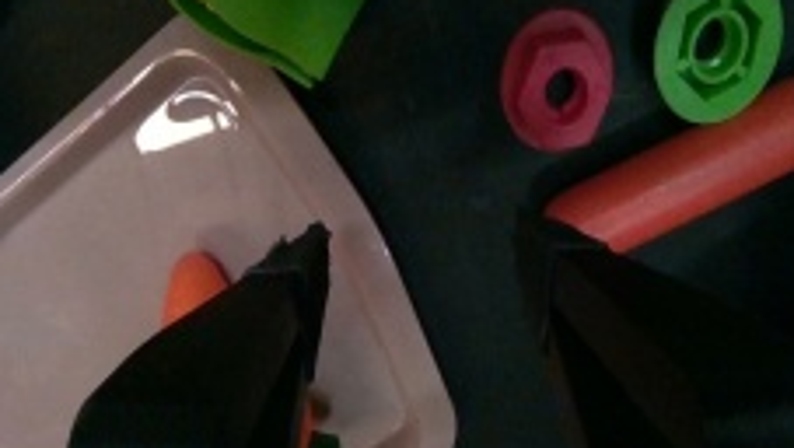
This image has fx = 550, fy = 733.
If the fingers spread to 70mm, is the red nut at (557, 68) too wide for them? Yes or no?
Answer: No.
Which way along the image's horizontal axis does the red nut at (557, 68) need to go to meet the green nut at (718, 40)? Reply with left or right.
Answer: Right.
